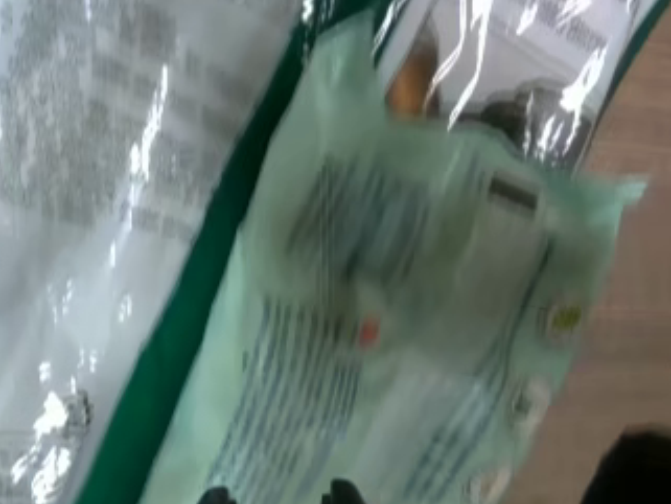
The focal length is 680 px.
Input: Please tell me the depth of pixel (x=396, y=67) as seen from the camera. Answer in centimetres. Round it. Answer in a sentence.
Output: The distance from the camera to pixel (x=396, y=67) is 15 centimetres.
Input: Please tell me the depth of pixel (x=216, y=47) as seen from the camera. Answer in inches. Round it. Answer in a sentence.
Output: Pixel (x=216, y=47) lies at roughly 5 inches from the camera.
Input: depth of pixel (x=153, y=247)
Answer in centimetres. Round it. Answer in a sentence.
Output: Pixel (x=153, y=247) sits 13 centimetres from the camera.
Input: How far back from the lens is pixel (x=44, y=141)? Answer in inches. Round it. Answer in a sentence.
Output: Pixel (x=44, y=141) sits 5 inches from the camera.
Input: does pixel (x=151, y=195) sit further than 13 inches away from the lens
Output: No
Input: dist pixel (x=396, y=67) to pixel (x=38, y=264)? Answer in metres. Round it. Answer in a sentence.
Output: From pixel (x=396, y=67) to pixel (x=38, y=264) it is 0.08 metres.
